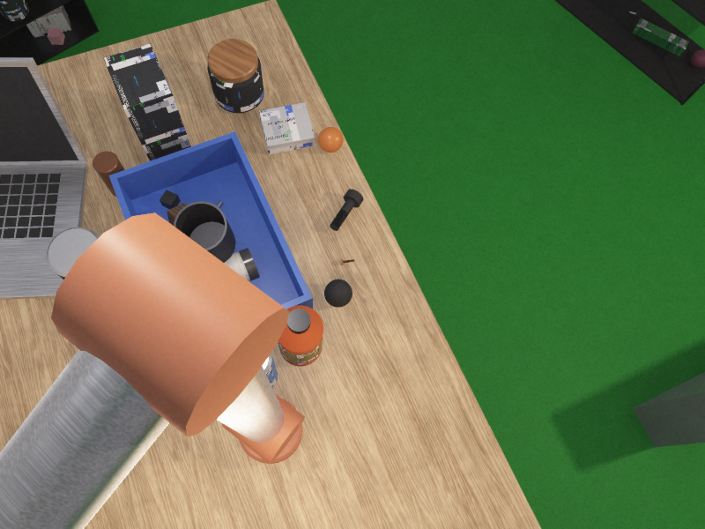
What's the range from the camera to the bolt at x=350, y=203? Round it. -> About 92 cm from the camera.
What depth does the camera see the mug at x=207, y=228 at? Round it. -> Approximately 85 cm.
Please report the distance between the lens and the spot at pixel x=311, y=400. Round it. -> 83 cm, roughly.
the spot at pixel x=491, y=42 further from lens than the cube at x=169, y=199
(yes/no) -> Yes.
